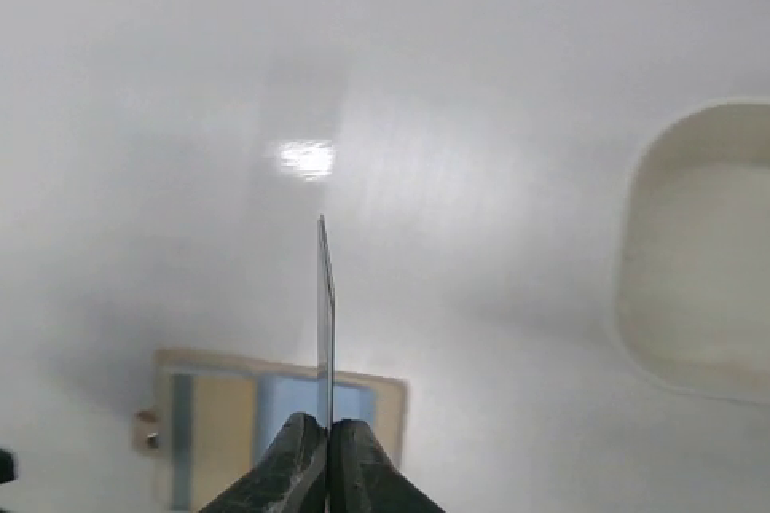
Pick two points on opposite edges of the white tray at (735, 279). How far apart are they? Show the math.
Real size ≈ 13.1 cm
Edge pixels: (734, 102), (734, 397)
Size in pixels = 397 - 102 = 295 px
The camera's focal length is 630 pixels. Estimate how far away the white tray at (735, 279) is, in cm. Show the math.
Depth = focal length * real size / size in pixels = 630 * 13.1 / 295 = 28.0 cm
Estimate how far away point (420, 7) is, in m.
0.314
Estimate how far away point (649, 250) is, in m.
0.291
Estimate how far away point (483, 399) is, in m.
0.326
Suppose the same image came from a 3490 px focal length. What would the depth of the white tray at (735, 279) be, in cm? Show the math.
Depth = focal length * real size / size in pixels = 3490 * 13.1 / 295 = 155.0 cm
